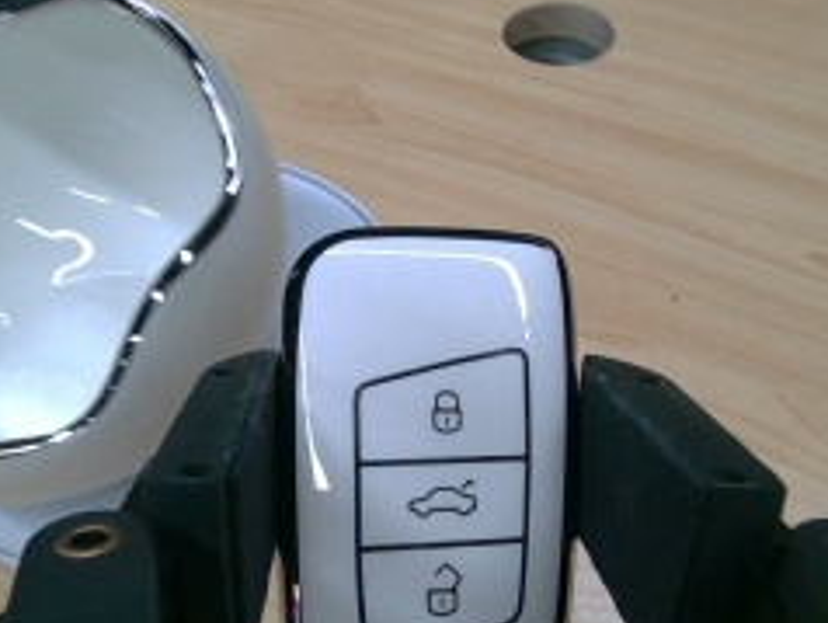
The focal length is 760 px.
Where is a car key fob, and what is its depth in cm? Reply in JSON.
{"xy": [426, 342], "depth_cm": 9.8}
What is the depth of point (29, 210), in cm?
22.9
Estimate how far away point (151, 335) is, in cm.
15.4
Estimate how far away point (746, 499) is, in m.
0.07
